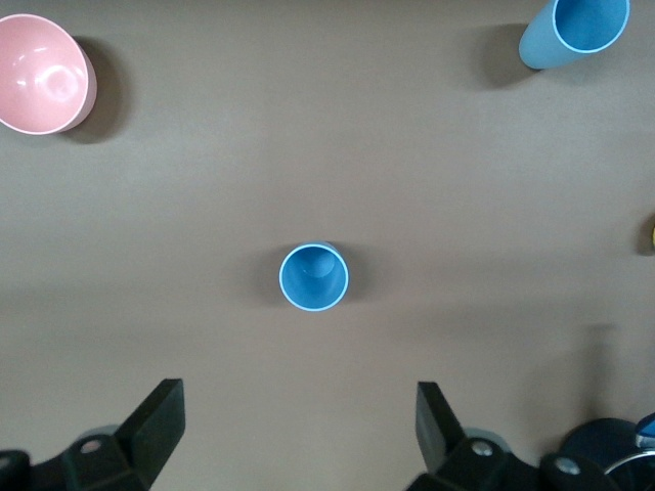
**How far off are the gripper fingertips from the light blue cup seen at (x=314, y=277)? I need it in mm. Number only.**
390

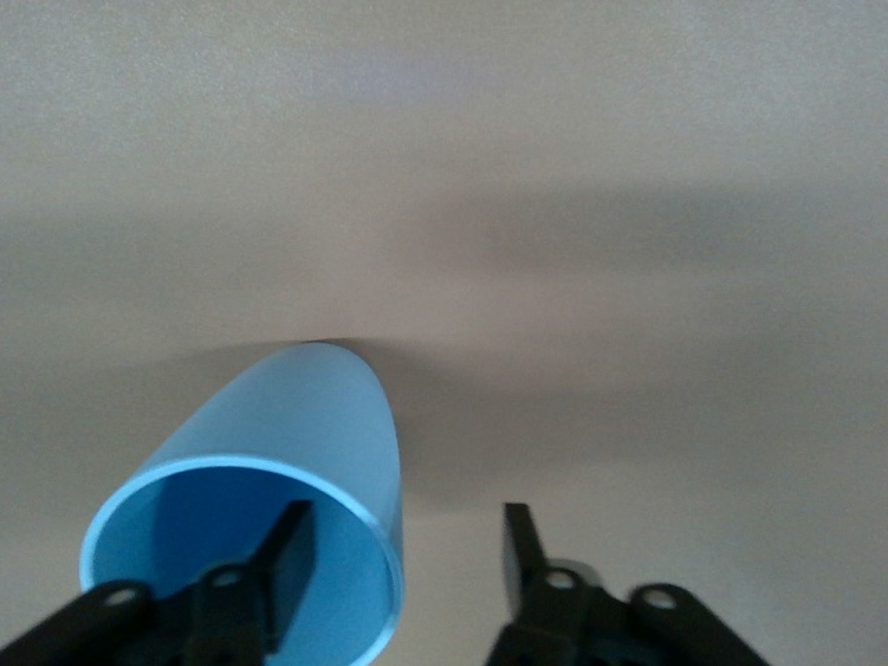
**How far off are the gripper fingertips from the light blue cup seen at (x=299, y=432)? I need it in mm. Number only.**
52

